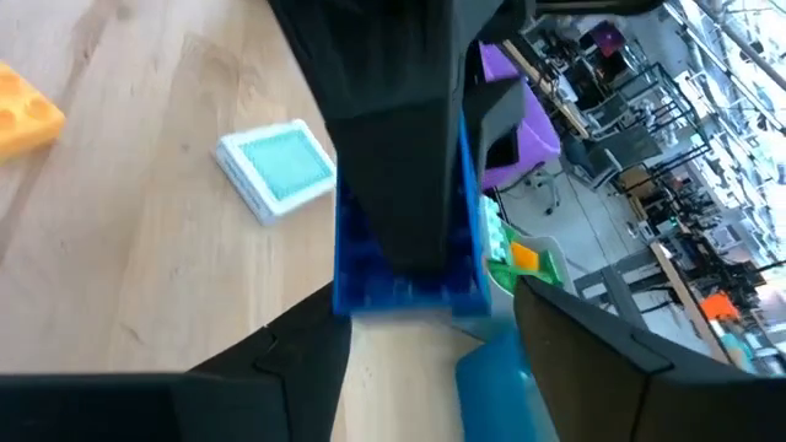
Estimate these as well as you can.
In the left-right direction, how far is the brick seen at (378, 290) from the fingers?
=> 1.4 cm to the left
